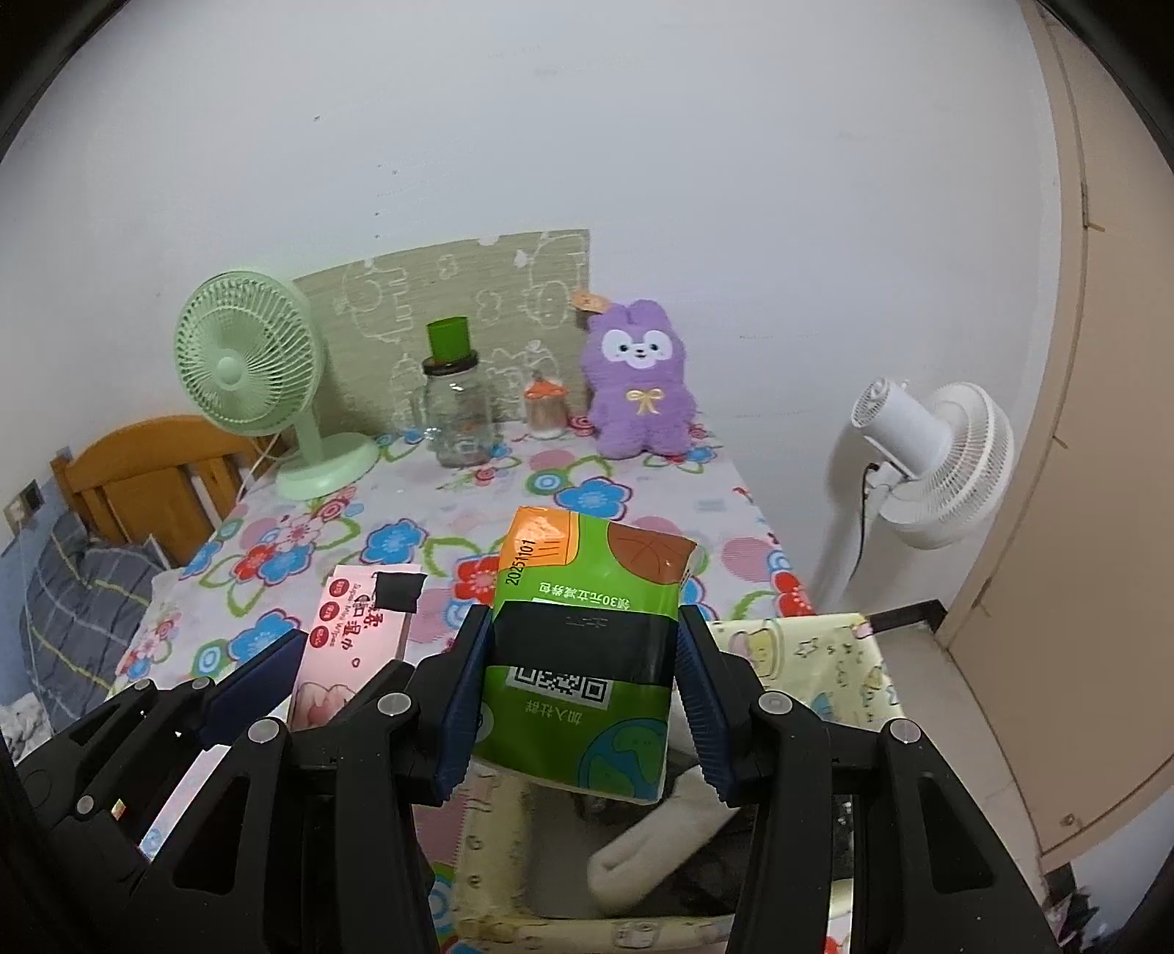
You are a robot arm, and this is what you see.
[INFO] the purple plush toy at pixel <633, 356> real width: 0.119 metres.
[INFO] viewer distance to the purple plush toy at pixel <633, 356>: 0.545 metres.
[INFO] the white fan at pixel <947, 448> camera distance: 0.514 metres.
